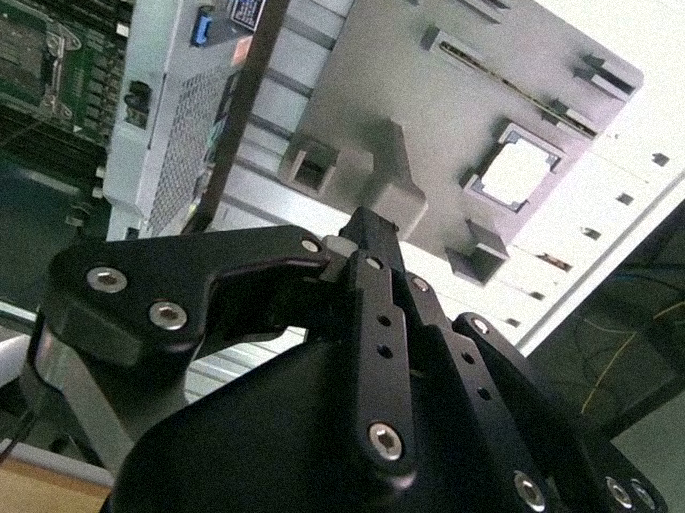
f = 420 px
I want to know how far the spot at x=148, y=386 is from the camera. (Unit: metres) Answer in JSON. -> {"result_m": 0.069}
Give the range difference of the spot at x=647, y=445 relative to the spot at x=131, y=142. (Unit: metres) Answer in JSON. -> {"result_m": 1.485}
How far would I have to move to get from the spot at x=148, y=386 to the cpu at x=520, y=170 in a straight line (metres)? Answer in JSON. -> {"result_m": 0.335}
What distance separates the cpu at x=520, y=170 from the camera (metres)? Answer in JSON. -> {"result_m": 0.340}
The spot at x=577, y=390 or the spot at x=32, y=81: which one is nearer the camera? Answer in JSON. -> {"result": "spot at x=32, y=81"}
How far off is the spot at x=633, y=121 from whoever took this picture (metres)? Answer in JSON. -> {"result_m": 0.337}
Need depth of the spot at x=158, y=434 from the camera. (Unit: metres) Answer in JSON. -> {"result_m": 0.057}
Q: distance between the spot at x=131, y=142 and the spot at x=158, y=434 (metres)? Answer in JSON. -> {"result_m": 0.168}
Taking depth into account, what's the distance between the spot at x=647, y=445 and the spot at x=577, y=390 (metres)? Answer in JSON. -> {"result_m": 0.363}
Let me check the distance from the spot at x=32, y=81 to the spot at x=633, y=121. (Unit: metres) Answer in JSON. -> {"result_m": 0.474}
